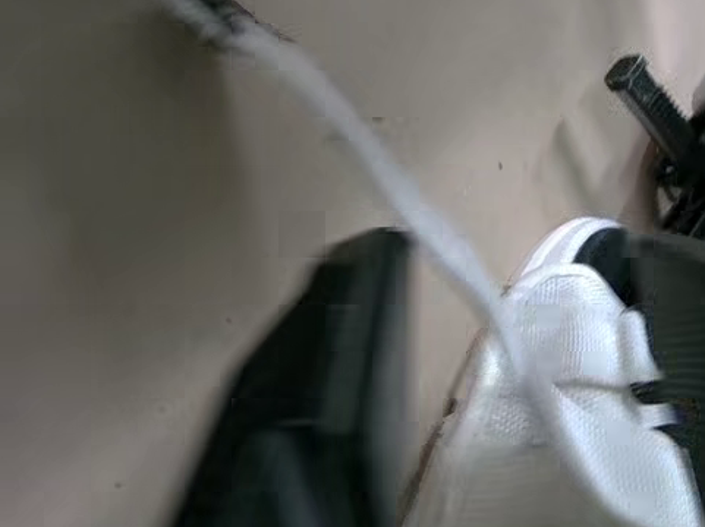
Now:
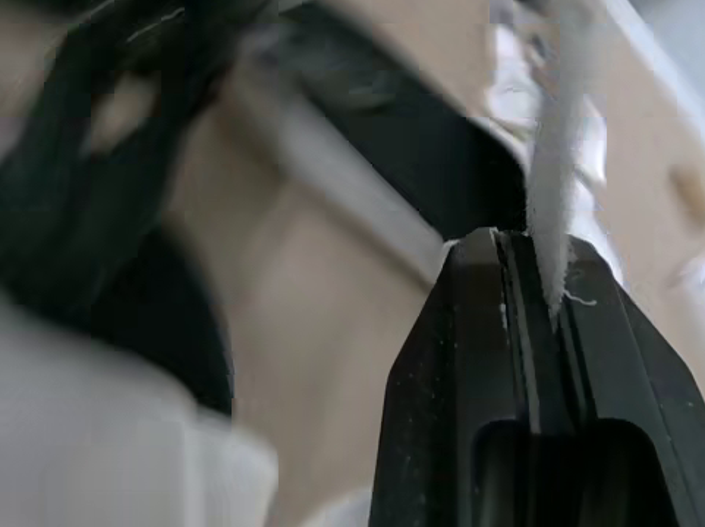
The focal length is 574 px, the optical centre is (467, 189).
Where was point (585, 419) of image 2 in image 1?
on the gripper
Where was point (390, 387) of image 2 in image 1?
on the gripper
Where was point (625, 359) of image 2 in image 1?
on the gripper
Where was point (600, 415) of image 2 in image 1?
on the gripper
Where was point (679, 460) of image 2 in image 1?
on the gripper
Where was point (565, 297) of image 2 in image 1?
on the gripper
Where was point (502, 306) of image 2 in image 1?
on the gripper
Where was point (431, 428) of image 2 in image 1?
on the gripper
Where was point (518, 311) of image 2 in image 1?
on the gripper
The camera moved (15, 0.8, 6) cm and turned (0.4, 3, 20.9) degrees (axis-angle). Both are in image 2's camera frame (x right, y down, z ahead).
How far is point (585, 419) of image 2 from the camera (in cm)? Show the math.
Match in image 1: it moves with the camera, so can't triangulate
Depth by eye ≈ 5.7 cm
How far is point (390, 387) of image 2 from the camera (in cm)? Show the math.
Match in image 1: it moves with the camera, so can't triangulate
Depth by eye ≈ 6.3 cm
